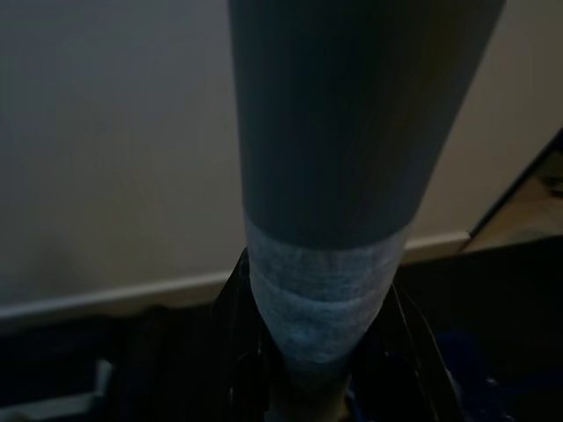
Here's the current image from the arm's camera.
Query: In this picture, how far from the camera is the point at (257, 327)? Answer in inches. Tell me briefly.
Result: It's about 2.6 inches away.
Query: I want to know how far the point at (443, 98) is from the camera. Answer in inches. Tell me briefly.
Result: Somewhere near 1.8 inches.
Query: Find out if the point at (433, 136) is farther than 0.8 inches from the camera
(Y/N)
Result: Y.
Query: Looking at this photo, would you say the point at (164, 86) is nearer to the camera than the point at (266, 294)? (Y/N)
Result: N.
